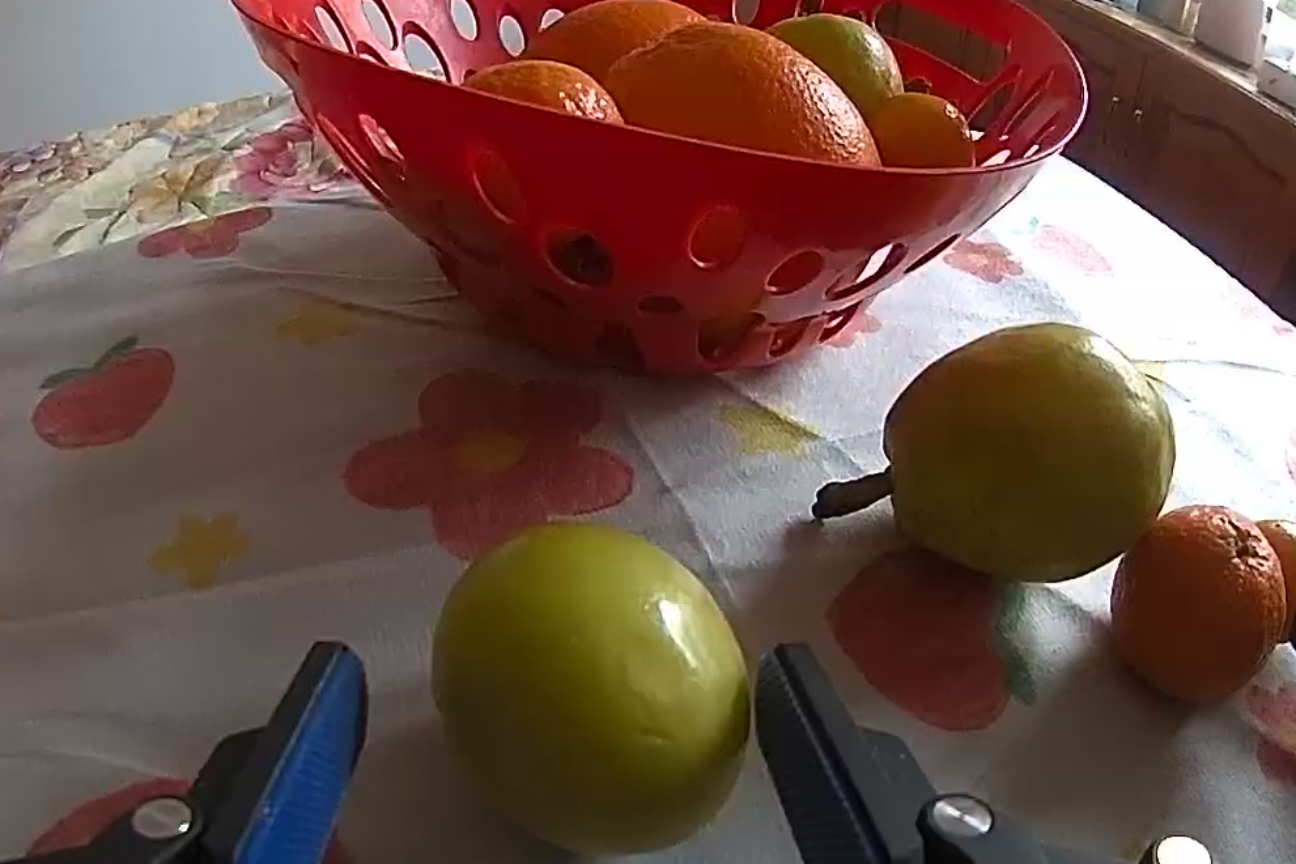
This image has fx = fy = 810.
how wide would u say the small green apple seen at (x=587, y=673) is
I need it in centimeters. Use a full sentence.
Side to side, the width of the small green apple seen at (x=587, y=673) is about 4.4 centimeters.

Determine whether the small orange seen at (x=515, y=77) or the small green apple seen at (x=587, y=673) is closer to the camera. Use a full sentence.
Looking at the small orange seen at (x=515, y=77) and the small green apple seen at (x=587, y=673), the camera sits closer to the small green apple.

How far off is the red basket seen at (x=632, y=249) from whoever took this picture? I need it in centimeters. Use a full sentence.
The red basket seen at (x=632, y=249) lies at roughly 15.2 centimeters from the camera.

